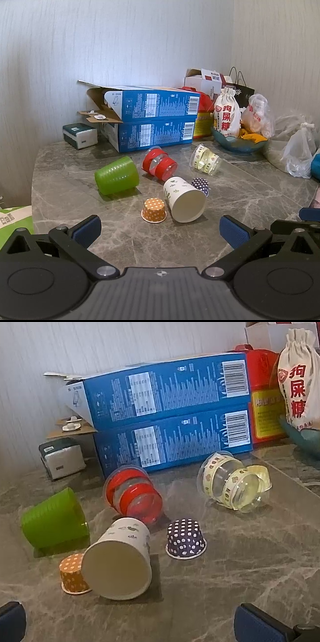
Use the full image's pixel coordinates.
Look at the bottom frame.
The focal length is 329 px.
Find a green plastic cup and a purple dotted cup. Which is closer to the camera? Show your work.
Green plastic cup: pixel (56, 524), depth ~ 44.3 cm
Purple dotted cup: pixel (185, 539), depth ~ 37.3 cm
Comparison: 37.3 < 44.3
Closer to the camera: purple dotted cup
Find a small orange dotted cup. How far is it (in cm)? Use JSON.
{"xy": [73, 572], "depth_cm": 35.7}
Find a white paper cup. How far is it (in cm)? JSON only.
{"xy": [118, 557], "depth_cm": 31.9}
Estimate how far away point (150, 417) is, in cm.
58.5
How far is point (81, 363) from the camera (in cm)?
76.2
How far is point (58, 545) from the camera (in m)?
0.470
